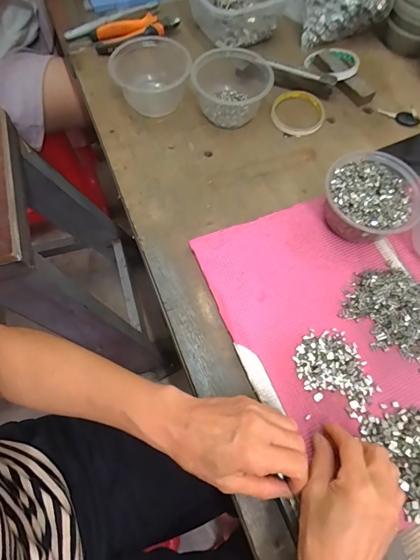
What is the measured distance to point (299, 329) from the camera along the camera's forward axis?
1.289 feet

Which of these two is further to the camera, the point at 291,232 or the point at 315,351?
the point at 291,232

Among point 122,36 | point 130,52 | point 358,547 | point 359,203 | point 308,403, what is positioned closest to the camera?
point 358,547

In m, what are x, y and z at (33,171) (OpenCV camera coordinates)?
(-0.353, -0.217, 0.688)

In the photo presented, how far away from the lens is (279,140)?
52.1 centimetres

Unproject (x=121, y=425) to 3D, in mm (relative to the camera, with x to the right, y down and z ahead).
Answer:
(-79, 130, 307)

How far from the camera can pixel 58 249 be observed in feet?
3.428

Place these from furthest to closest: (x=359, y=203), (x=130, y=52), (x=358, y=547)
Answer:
(x=130, y=52)
(x=359, y=203)
(x=358, y=547)

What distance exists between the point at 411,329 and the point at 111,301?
0.894 metres

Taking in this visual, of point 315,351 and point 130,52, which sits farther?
point 130,52

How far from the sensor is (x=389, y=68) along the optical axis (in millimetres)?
590

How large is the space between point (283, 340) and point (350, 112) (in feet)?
1.311

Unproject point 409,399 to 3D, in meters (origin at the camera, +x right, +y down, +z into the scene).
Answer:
(0.212, 0.127, 0.366)

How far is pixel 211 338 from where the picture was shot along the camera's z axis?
0.399 metres

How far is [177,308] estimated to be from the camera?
410 millimetres

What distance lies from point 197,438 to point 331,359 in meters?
0.175

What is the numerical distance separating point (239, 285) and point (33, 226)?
101.0 centimetres

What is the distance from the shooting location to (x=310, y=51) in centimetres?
59.9

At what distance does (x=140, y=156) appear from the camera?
494 millimetres

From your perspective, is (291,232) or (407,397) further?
(291,232)

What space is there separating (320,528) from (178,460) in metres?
0.118

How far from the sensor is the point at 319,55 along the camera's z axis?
57.4cm

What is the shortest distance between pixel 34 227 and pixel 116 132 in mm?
814
